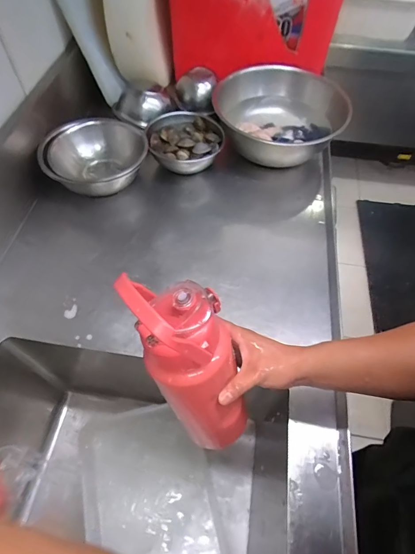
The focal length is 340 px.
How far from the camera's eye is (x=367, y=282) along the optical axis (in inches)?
68.24

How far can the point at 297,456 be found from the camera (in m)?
0.508

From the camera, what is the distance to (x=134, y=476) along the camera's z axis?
2.438 ft

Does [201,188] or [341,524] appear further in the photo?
[201,188]

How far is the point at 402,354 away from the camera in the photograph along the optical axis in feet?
1.339

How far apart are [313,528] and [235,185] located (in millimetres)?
704

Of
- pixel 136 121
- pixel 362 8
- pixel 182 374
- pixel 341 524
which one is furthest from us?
pixel 362 8

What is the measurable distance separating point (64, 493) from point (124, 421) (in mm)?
202

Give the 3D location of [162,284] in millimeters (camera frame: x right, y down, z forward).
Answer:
(-89, 14, 663)

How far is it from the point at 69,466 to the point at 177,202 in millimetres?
673

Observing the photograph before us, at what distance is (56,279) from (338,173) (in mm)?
2042

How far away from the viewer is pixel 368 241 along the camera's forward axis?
1.835 metres

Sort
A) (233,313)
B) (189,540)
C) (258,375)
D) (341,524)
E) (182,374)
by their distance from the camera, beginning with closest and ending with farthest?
(182,374)
(258,375)
(341,524)
(233,313)
(189,540)

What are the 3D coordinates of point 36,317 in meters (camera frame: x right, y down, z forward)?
(-0.312, 0.075, 0.611)

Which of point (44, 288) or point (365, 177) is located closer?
point (44, 288)

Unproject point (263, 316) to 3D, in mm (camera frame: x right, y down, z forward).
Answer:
(107, 74, 638)

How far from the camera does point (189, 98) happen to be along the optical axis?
89.5cm

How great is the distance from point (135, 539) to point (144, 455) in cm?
15.5

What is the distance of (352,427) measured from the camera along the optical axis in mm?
1031

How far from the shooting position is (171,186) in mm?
794

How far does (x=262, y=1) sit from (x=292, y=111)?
0.837ft

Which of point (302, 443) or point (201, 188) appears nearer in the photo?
point (302, 443)

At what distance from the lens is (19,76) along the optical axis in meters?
0.697
